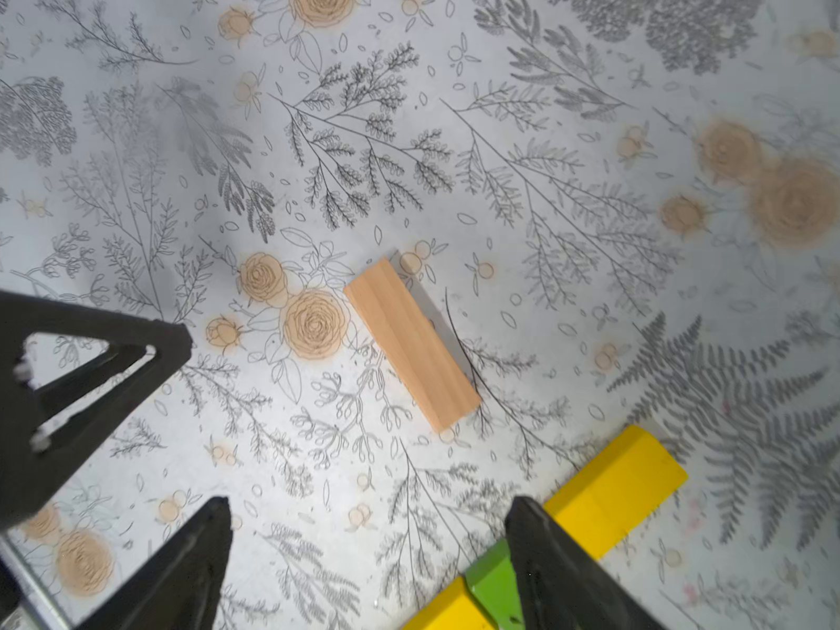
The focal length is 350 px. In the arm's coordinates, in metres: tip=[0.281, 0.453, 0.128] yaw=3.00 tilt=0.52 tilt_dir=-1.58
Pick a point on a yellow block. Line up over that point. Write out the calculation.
Yellow block: at (631, 478)
Spot straight below the gripper: (385, 419)
Error right in the image ~ 0.125 m
Error up in the image ~ -0.021 m
Image right, in the arm's axes = (cos(yaw), sin(yaw)) = (cos(3.00), sin(3.00)) = (-0.990, 0.141)
Image up, in the arm's axes = (-sin(yaw), cos(yaw)) = (-0.141, -0.990)
Move = error right * image right + error up * image up = 0.125 * (-0.990, 0.141) + (-0.021) * (-0.141, -0.990) = (-0.121, 0.038) m
Target = tip + move = (0.281, 0.453) + (-0.121, 0.038) = (0.160, 0.491) m
Length of the move = sqrt((-0.121)**2 + 0.038**2) = 0.127 m
Lined up before the move (within 0.02 m)? 0.127 >= 0.02, so no
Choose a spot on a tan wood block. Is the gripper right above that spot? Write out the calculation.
Tan wood block: at (424, 366)
Spot straight below the gripper: (385, 419)
Error right in the image ~ 0.021 m
Error up in the image ~ 0.030 m
Image right, in the arm's axes = (cos(yaw), sin(yaw)) = (cos(3.00), sin(3.00)) = (-0.990, 0.141)
Image up, in the arm's axes = (-sin(yaw), cos(yaw)) = (-0.141, -0.990)
Move = error right * image right + error up * image up = 0.021 * (-0.990, 0.141) + 0.030 * (-0.141, -0.990) = (-0.025, -0.027) m
Target = tip + move = (0.281, 0.453) + (-0.025, -0.027) = (0.256, 0.426) m
Length of the move = sqrt((-0.025)**2 + (-0.027)**2) = 0.037 m
Lined up (within 0.02 m)? 0.037 >= 0.02, so no
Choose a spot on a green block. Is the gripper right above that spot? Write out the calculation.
Green block: at (491, 583)
Spot straight below the gripper: (385, 419)
Error right in the image ~ 0.056 m
Error up in the image ~ -0.075 m
Image right, in the arm's axes = (cos(yaw), sin(yaw)) = (cos(3.00), sin(3.00)) = (-0.990, 0.141)
Image up, in the arm's axes = (-sin(yaw), cos(yaw)) = (-0.141, -0.990)
Move = error right * image right + error up * image up = 0.056 * (-0.990, 0.141) + (-0.075) * (-0.141, -0.990) = (-0.045, 0.082) m
Target = tip + move = (0.281, 0.453) + (-0.045, 0.082) = (0.236, 0.535) m
Length of the move = sqrt((-0.045)**2 + 0.082**2) = 0.094 m
Lined up (within 0.02 m)? 0.094 >= 0.02, so no
